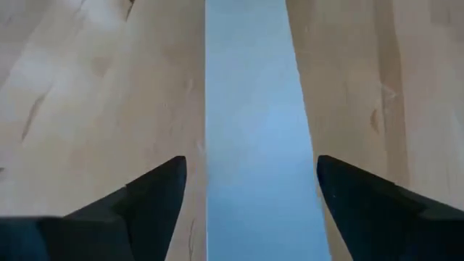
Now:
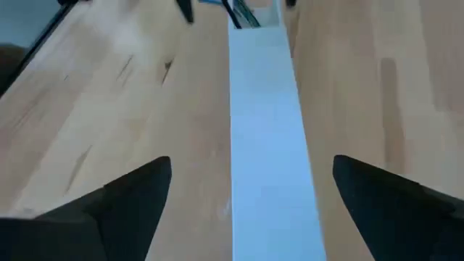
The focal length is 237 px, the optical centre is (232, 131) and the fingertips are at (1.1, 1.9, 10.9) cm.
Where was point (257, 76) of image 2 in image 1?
out of view
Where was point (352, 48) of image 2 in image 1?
out of view
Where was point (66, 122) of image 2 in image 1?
[15, 68]
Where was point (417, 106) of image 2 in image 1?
[413, 26]
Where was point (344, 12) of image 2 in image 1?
out of view
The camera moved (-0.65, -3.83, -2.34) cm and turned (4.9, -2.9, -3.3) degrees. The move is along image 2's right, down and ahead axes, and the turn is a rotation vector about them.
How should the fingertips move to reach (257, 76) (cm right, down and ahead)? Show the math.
In image 1: out of view, so can't triangulate
Depth ≈ 16.9 cm
Right of the camera = (x - centre x) · depth / focal length = (257 - 232) · 16.9 / 237 = 1.8 cm
Down from the camera = (y - centre y) · depth / focal length = (76 - 131) · 16.9 / 237 = -3.9 cm
Offset = (right, down, depth) - fingertips = (1.8, -3.9, 16.9) - (1.1, 1.9, 10.9) = (0.7, -5.8, 6.0) cm
Between the fingers? no
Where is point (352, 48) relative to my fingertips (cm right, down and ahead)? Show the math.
In image 1: out of view, so can't triangulate
Depth ≈ 25.2 cm
Right of the camera ≈ 12.9 cm
Down from the camera ≈ -8.9 cm
Offset = (right, down, depth) - fingertips = (12.9, -8.9, 25.2) - (1.1, 1.9, 10.9) = (11.8, -10.8, 14.3) cm
Between the fingers? no
